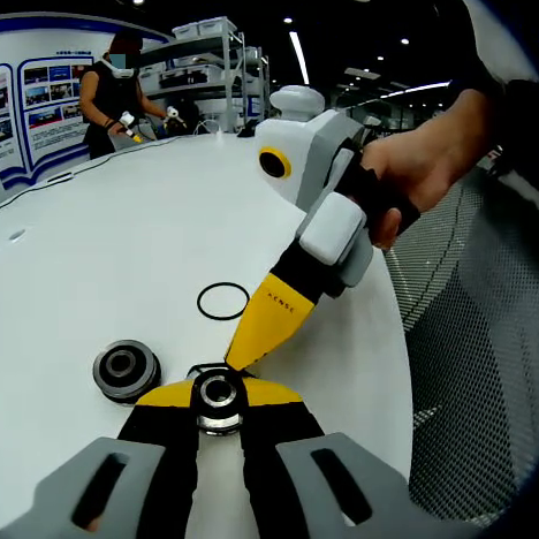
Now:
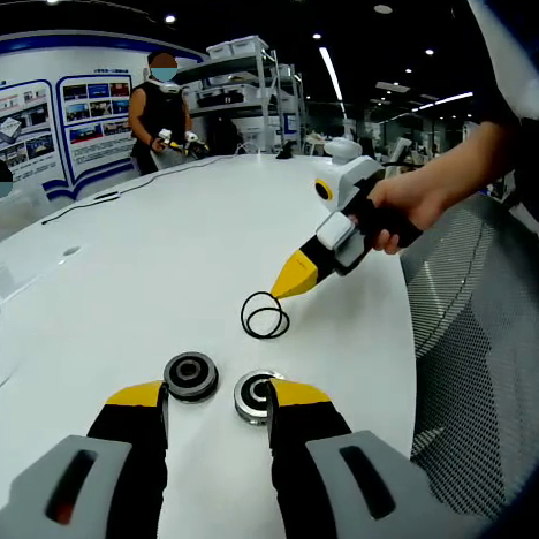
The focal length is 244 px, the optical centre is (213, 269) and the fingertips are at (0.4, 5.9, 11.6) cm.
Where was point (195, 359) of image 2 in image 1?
[130, 349]
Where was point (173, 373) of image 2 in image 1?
[103, 369]
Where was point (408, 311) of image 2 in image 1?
[392, 295]
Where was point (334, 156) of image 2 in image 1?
[285, 110]
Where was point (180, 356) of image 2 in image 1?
[112, 346]
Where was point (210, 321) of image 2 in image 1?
[158, 306]
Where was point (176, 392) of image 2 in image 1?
[109, 393]
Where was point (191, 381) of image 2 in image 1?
[125, 379]
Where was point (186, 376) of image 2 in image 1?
[118, 371]
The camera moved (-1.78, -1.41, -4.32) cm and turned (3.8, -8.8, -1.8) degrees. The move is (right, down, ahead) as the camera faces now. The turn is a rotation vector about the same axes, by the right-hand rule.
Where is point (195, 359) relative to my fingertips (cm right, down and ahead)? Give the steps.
Same point in image 1: (130, 349)
Lens distortion: too large to triangulate
Depth by eye ≈ 19.1 cm
Right of the camera ≈ -1.5 cm
Down from the camera ≈ 7.4 cm
From the fingertips = (right, down, depth) − fingertips = (-1.5, 7.4, 19.1) − (0.4, 5.9, 11.6) = (-1.9, 1.5, 7.5) cm
Is that point where the fingertips would close? no
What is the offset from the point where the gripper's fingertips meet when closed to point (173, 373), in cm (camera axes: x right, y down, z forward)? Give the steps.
Same point in image 1: (103, 369)
Lens distortion: too large to triangulate
Depth by eye ≈ 17.9 cm
Right of the camera ≈ -3.2 cm
Down from the camera ≈ 8.2 cm
From the fingertips = (right, down, depth) − fingertips = (-3.2, 8.2, 17.9) − (0.4, 5.9, 11.6) = (-3.6, 2.3, 6.3) cm
Is that point where the fingertips would close? no
